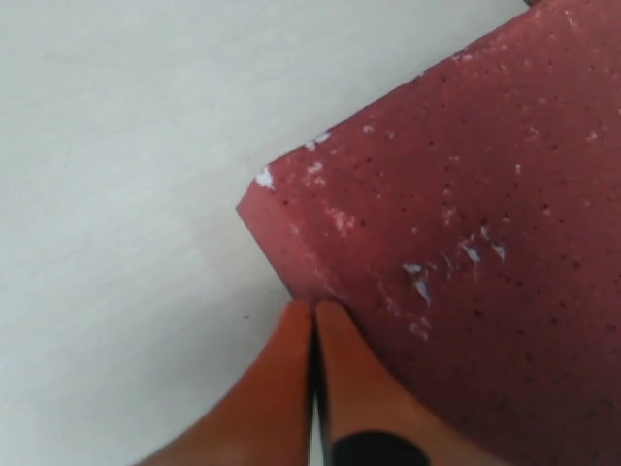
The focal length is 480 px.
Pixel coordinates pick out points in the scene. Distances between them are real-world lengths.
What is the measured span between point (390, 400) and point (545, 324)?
68 millimetres

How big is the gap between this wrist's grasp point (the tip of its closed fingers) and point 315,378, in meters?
0.02

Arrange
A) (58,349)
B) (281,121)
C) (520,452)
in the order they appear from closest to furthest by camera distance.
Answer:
(520,452)
(58,349)
(281,121)

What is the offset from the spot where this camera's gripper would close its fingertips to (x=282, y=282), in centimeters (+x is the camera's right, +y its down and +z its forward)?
(-1.0, -0.9, 3.4)

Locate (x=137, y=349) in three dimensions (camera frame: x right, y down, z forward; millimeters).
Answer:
(-52, 42, 146)

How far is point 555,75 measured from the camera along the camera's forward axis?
0.14m

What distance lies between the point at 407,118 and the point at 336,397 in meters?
0.08

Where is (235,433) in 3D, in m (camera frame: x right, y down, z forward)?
(-0.010, 0.030, 0.065)

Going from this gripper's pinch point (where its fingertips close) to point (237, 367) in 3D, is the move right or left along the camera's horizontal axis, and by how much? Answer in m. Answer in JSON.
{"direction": "left", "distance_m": 0.024}

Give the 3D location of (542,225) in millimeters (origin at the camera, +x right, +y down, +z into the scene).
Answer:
(63, 4, 129)

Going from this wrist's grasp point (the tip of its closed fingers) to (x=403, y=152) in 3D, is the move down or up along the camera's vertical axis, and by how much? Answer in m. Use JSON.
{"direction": "up", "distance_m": 0.047}

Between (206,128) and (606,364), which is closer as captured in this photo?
(606,364)

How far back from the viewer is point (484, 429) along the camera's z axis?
0.372 feet

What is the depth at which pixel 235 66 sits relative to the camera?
170 mm

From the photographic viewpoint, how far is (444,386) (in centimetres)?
11.3

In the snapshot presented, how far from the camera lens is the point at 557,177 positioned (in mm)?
134

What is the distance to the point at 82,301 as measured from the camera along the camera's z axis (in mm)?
144

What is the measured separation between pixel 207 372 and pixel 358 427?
0.308ft

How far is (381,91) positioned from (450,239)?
8.3 cm

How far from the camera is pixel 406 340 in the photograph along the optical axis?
11.3 centimetres

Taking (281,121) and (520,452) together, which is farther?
(281,121)

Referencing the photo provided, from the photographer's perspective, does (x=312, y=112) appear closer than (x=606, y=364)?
No

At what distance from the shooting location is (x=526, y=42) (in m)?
0.14

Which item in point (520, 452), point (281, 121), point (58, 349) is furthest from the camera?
point (281, 121)

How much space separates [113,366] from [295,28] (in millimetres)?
131

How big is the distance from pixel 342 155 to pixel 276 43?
0.08 meters

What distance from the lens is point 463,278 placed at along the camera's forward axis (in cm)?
11.9
